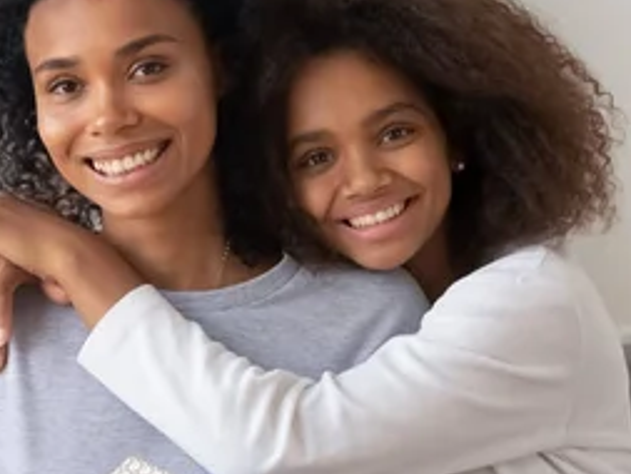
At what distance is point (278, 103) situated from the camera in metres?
1.74

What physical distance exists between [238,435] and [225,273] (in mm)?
238

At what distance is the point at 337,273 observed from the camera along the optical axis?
1.74 metres

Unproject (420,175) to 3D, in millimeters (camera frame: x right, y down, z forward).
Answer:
(88, -51, 1711)

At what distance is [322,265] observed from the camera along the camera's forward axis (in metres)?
1.75

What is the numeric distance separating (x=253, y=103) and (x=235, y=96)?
2cm

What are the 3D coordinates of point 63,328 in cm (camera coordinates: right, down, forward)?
(-21, 8, 169)

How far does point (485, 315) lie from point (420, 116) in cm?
21

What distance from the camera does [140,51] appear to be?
1662mm

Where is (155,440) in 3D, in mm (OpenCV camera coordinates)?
(-130, 166, 1644)

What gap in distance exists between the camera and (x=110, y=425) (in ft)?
5.41

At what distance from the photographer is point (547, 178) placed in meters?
1.74

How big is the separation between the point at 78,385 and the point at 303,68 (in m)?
0.33

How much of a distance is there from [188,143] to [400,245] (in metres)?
0.20

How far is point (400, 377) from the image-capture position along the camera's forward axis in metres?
1.59

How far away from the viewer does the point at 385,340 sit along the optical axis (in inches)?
66.9

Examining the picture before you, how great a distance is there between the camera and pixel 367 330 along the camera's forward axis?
5.60 ft

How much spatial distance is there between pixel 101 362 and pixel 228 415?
0.42ft
